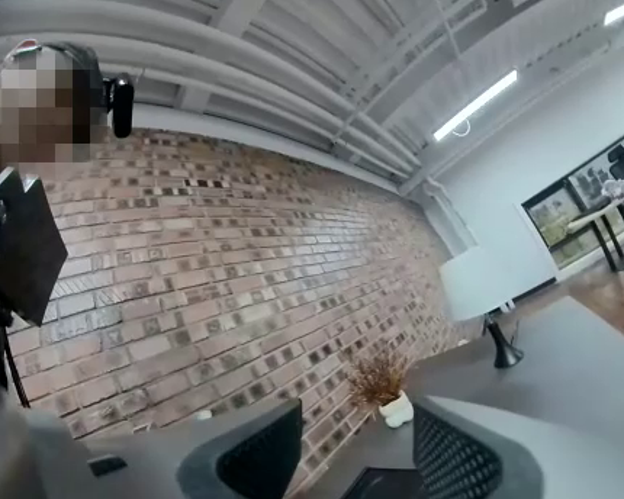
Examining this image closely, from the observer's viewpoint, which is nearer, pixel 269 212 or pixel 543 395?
pixel 543 395

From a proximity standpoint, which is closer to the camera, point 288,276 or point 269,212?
point 288,276

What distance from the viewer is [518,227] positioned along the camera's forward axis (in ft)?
7.660

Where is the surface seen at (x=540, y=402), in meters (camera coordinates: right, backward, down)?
(0.446, -0.215, 0.289)

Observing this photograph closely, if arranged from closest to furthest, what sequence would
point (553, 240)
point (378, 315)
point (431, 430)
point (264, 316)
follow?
point (431, 430)
point (264, 316)
point (378, 315)
point (553, 240)

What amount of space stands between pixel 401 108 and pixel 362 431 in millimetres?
2610

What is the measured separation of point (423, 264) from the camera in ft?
6.805

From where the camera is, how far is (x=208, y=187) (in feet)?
3.381

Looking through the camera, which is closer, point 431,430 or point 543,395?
point 431,430

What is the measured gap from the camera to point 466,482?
3.9cm

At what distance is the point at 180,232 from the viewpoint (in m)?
0.814

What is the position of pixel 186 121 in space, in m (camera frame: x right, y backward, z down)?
(-0.780, -1.241, -0.797)

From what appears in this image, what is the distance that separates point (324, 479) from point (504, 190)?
3798 millimetres

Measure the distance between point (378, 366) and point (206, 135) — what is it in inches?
58.77

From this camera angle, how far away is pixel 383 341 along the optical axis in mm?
1063

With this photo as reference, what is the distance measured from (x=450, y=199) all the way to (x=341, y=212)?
2.467 meters

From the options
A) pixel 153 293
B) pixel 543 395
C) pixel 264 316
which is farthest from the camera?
pixel 264 316

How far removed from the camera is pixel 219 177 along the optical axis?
1118 mm

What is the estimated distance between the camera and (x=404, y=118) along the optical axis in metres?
2.443

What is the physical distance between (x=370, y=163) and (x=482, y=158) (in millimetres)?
1760

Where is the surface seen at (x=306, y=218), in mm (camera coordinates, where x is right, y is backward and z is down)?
(-32, -1333, -187)

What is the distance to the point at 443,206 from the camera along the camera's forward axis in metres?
3.059

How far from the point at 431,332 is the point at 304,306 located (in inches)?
44.05
